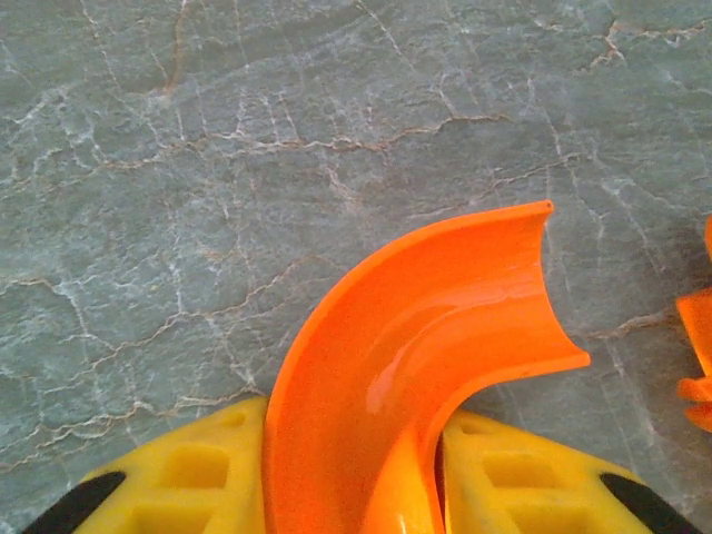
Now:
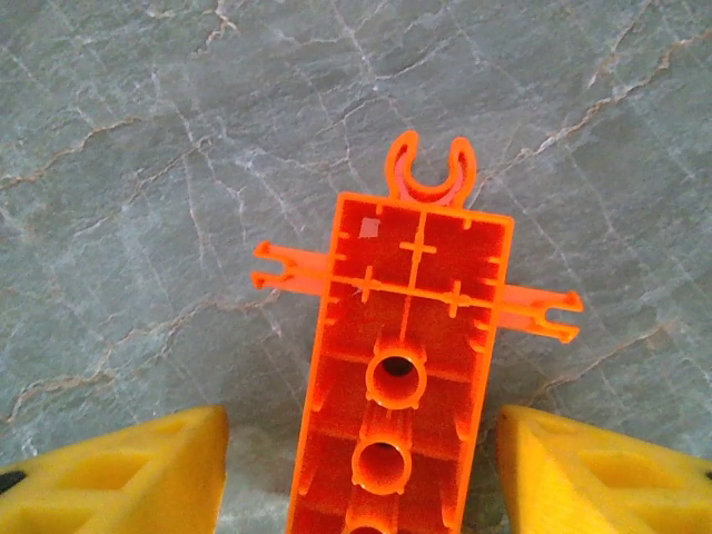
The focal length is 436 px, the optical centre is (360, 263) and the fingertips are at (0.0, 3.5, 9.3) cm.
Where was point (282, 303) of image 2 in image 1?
[629, 340]
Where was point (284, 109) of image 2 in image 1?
[661, 147]
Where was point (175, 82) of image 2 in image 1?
[551, 93]
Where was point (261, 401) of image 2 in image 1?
[589, 441]
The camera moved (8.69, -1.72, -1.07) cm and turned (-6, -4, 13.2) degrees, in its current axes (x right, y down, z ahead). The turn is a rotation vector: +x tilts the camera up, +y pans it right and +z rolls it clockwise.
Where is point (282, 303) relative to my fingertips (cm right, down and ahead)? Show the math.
In image 1: (629, 340)
Lens distortion: small
With the camera's turn undone = (629, 340) rotated by (6, 4, -13.2) degrees = (677, 227)
Disparity in x = 677 - 282 = 395 px
Pixels from centre = 677 - 360 = 317 px
Depth = (focal length * move right - pixels from centre * move ahead) / disparity = (436 * 8.69 - 317 * (-1.07)) / 395 = (3788.84 - (-339.19)) / 395 = 4128.03 / 395 = 10.5 cm
Right of the camera = (x - centre x) * depth / focal length = (282 - 360) * 10.5 / 436 = -1.9 cm
Down from the camera = (y - centre y) * depth / focal length = (303 - 263) * 10.5 / 436 = 1.0 cm
Offset = (right, down, depth) - fingertips = (-1.9, 1.0, 10.5) - (0.0, 3.5, 9.3) = (-1.9, -2.5, 1.2) cm
Is that point where the fingertips would close? no
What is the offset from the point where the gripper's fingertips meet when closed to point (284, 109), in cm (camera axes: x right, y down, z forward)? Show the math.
In image 1: (661, 147)
Lens distortion: small
With the camera's turn undone = (661, 147) rotated by (6, 4, -13.2) degrees = (679, 12)
Disparity in x = 679 - 284 = 395 px
Pixels from centre = 679 - 360 = 319 px
Depth = (focal length * move right - pixels from centre * move ahead) / disparity = (436 * 8.69 - 319 * (-1.07)) / 395 = (3788.84 - (-341.33)) / 395 = 4130.17 / 395 = 10.5 cm
Right of the camera = (x - centre x) * depth / focal length = (284 - 360) * 10.5 / 436 = -1.8 cm
Down from the camera = (y - centre y) * depth / focal length = (109 - 263) * 10.5 / 436 = -3.7 cm
Offset = (right, down, depth) - fingertips = (-1.8, -3.7, 10.5) - (0.0, 3.5, 9.3) = (-1.8, -7.2, 1.2) cm
Is that point where the fingertips would close? no
